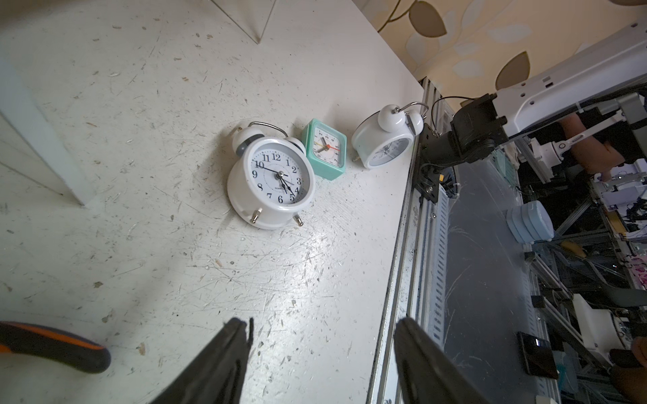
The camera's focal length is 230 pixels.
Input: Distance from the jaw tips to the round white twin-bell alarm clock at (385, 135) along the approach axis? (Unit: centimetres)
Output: 24.9 cm
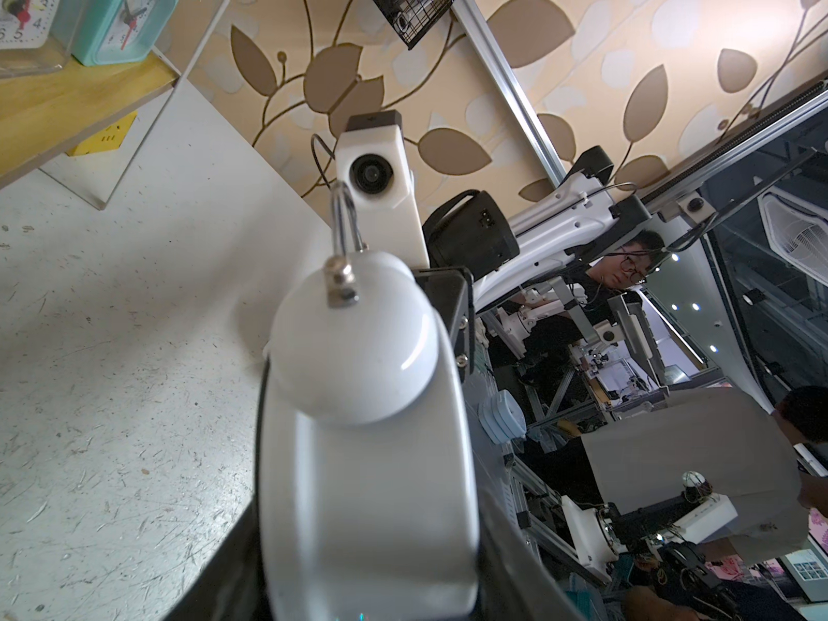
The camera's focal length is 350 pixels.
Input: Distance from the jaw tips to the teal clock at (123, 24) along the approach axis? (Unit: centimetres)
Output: 20.2 cm
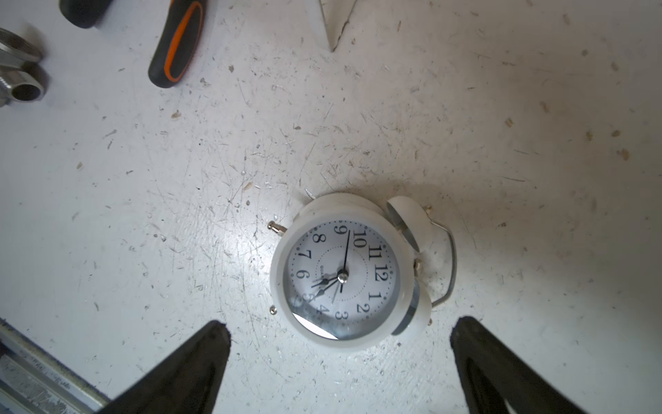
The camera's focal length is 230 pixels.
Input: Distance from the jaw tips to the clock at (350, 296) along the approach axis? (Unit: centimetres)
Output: 3.9 cm
